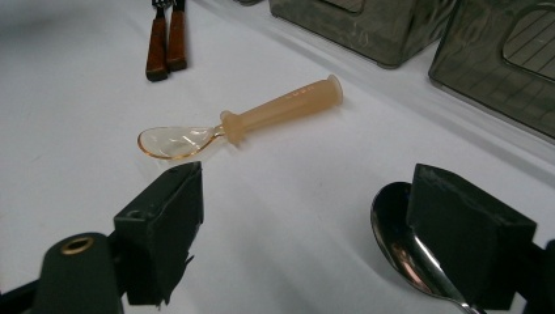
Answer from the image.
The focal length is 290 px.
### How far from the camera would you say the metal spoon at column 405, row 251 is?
Around 11.2 centimeters

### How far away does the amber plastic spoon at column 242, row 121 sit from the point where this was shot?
Around 17.9 centimeters

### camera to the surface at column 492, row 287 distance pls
Around 6.3 centimeters

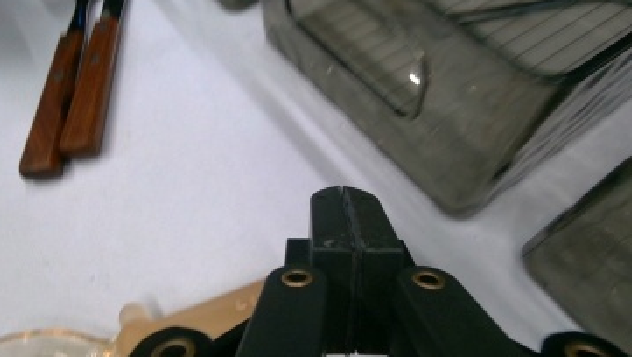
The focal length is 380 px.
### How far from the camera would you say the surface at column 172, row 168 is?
Around 17.3 centimeters

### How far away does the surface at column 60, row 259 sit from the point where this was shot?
Around 15.1 centimeters

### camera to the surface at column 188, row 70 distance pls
Around 20.8 centimeters

